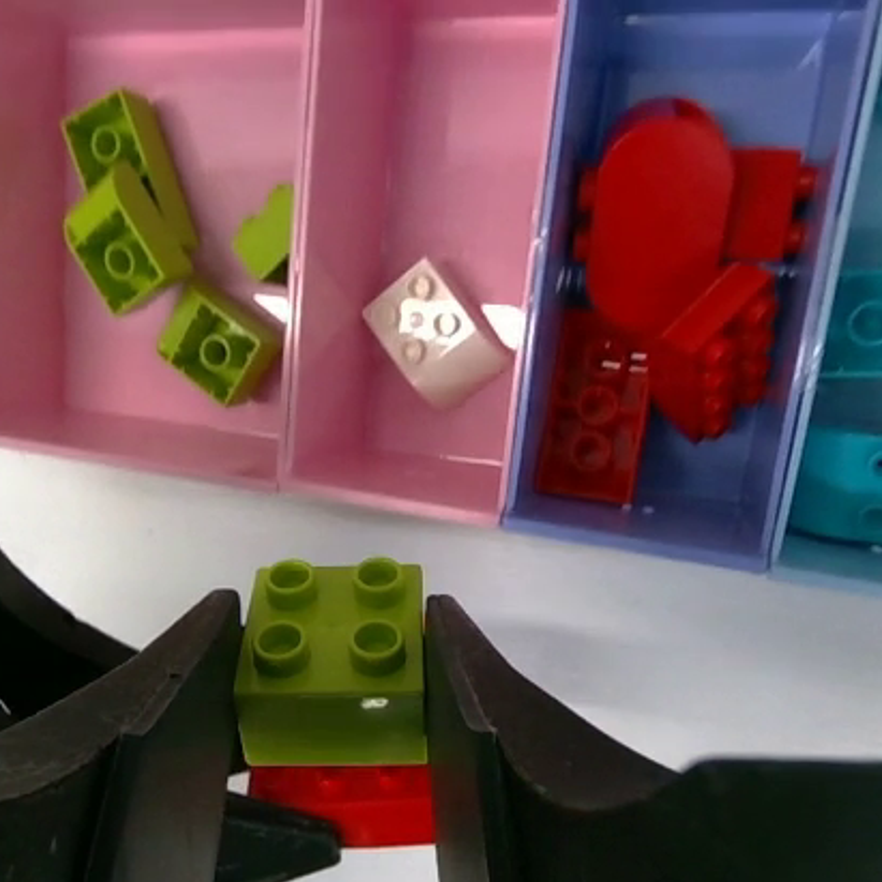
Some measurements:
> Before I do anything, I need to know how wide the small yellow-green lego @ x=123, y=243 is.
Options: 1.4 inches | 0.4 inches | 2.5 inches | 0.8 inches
1.4 inches
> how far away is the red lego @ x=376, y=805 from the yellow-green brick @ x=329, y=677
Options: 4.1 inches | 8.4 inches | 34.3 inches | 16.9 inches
4.1 inches
